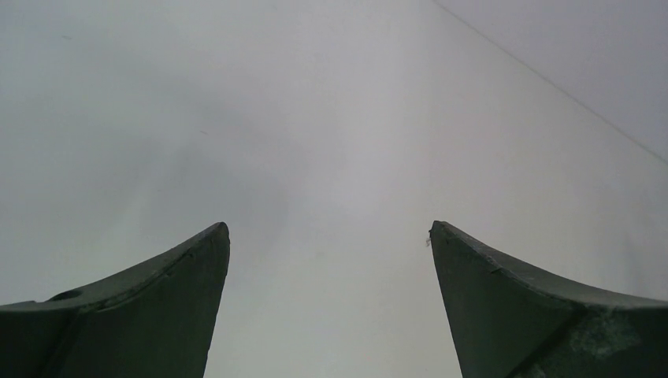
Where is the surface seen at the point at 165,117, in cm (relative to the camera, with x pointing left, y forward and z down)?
(13.9, 27.4, -5.9)

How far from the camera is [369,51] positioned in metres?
0.425

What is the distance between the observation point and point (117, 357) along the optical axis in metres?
0.071

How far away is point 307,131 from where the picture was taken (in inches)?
13.17

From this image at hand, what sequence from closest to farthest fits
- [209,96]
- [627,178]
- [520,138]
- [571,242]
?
1. [209,96]
2. [571,242]
3. [520,138]
4. [627,178]

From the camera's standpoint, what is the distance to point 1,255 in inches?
7.78

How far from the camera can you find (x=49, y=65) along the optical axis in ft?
0.817

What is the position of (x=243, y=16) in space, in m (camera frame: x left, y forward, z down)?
(0.098, 0.353, -0.183)

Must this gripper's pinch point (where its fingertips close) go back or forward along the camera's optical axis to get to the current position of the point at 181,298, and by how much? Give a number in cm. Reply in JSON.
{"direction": "back", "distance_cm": 4.9}

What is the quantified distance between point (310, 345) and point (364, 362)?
49 millimetres

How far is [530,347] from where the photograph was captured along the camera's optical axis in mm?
75

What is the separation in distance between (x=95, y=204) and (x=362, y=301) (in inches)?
8.48

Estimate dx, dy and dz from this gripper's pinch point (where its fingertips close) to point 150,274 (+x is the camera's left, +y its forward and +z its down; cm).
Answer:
(4.8, -6.0, 0.5)

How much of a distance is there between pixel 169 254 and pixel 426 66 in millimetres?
450

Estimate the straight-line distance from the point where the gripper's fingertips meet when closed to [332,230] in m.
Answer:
0.157

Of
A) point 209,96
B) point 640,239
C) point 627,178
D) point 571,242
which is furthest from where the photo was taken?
point 627,178

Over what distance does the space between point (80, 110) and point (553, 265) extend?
523 mm

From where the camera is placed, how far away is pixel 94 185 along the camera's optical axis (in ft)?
0.763

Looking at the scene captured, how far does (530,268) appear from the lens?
0.307 ft

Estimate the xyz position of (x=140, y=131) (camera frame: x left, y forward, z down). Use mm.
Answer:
(152, 261, -46)

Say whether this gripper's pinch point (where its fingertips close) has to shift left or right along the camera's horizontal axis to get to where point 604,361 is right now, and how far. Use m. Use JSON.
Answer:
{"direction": "right", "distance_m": 0.047}

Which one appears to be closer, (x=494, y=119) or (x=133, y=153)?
(x=133, y=153)

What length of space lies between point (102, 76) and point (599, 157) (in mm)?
746

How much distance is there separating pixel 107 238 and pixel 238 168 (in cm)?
10.6

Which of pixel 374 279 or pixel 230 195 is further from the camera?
pixel 374 279

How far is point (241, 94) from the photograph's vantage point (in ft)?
1.037

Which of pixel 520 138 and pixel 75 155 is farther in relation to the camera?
pixel 520 138
